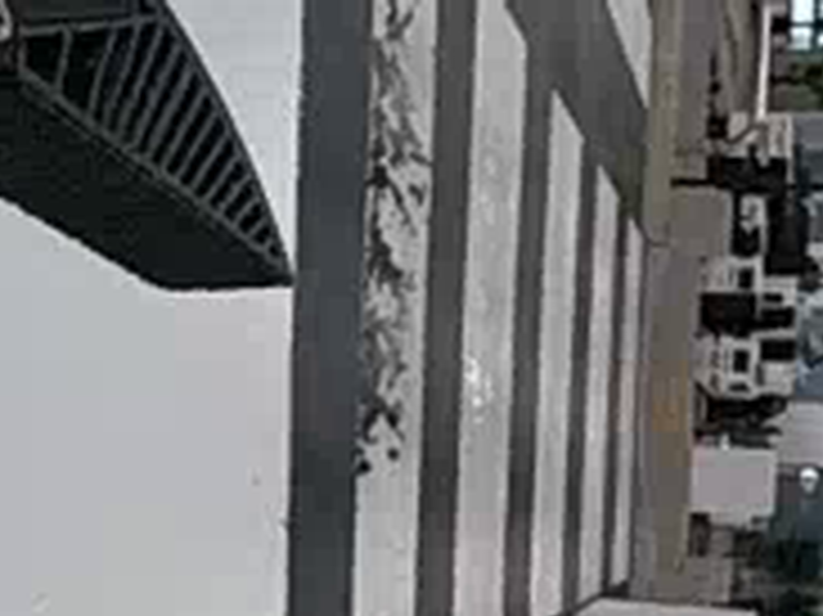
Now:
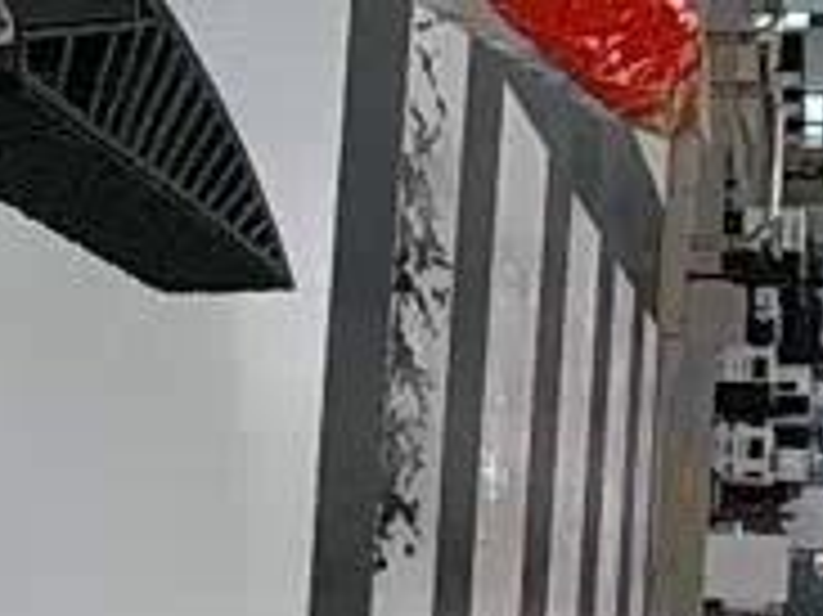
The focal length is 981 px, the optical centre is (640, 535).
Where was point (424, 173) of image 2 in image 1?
[397, 60]
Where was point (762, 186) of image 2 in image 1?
[747, 87]
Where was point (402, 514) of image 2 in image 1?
[384, 417]
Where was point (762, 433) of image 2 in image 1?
[747, 346]
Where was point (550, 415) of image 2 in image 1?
[533, 322]
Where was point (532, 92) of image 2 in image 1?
out of view
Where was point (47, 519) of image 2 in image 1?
[7, 321]
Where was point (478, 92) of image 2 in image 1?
out of view
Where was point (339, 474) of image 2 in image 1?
[319, 374]
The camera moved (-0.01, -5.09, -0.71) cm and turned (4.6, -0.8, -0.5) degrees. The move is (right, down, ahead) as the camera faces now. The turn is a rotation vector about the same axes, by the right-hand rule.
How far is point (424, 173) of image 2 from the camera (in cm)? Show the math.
Same point in image 1: (397, 60)
Lens distortion: small
Without the rotation = (397, 60) rotated by (-4.6, 0.8, 0.5) degrees = (423, 153)
Parallax in y = 153 - 173 = -20 px
Pixels from centre = 153 - 535 = -382 px
Depth = (focal length * move down - pixels from centre * move ahead) / parallax = (981 * (-5.09) - (-382) * (-0.71)) / (-20) = (-4993.29 - 271.22) / (-20) = -5264.51 / (-20) = 263.2 cm
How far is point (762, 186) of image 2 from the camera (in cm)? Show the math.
Same point in image 1: (747, 87)
Lens distortion: small
Without the rotation = (747, 87) rotated by (-4.6, 0.8, 0.5) degrees = (761, 179)
Parallax in y = 179 - 186 = -7 px, too small to triangulate
Estimated depth ~ 1073.5 cm
